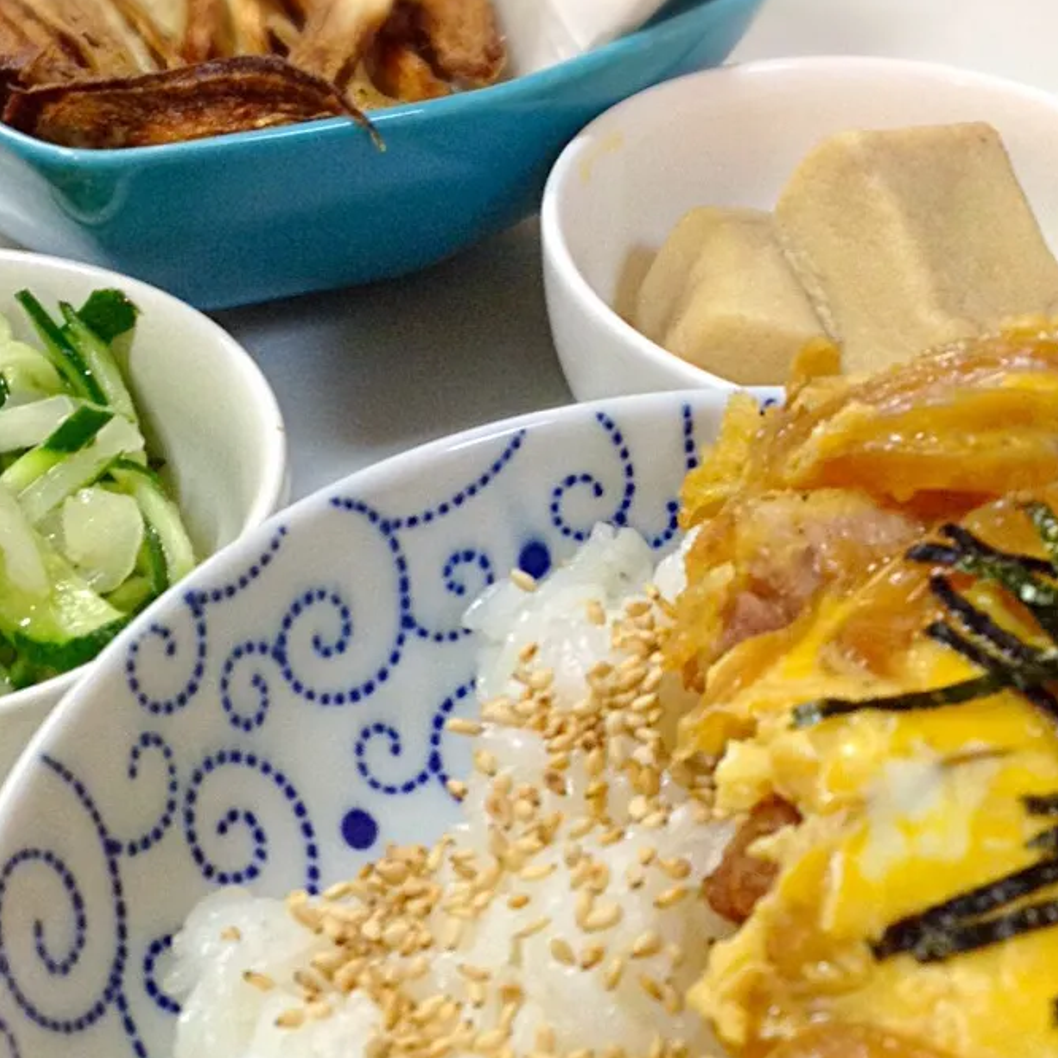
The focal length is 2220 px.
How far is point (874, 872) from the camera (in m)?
0.249
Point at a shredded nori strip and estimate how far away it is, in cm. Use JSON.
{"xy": [976, 904], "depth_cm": 24.6}
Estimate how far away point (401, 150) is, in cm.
36.2
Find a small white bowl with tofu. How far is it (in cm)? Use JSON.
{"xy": [866, 229], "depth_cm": 36.4}
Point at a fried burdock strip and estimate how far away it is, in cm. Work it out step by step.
Location: (178, 104)
Endpoints: (3, 116), (356, 107)
Size in the image = √((356 - 3)² + (116 - 107)²) = 353 px
Actual size ≈ 5.8 cm
Depth = focal length × actual size / size in the image = 2220 × 5.8 / 353 = 36.5 cm
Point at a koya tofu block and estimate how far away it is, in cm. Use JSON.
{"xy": [918, 243], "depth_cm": 36.2}
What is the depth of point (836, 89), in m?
0.403
